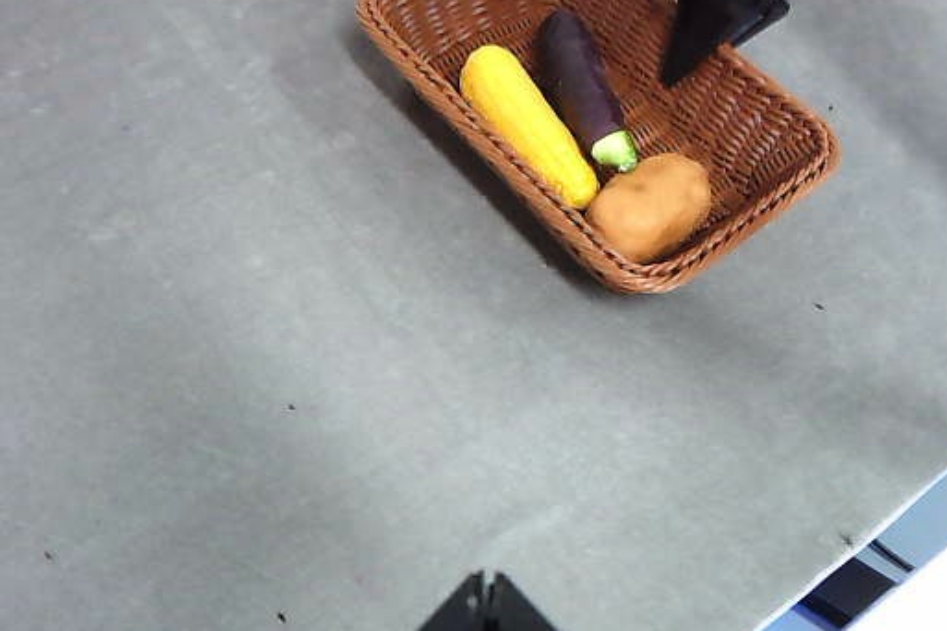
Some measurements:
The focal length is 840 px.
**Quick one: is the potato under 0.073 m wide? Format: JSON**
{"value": true}

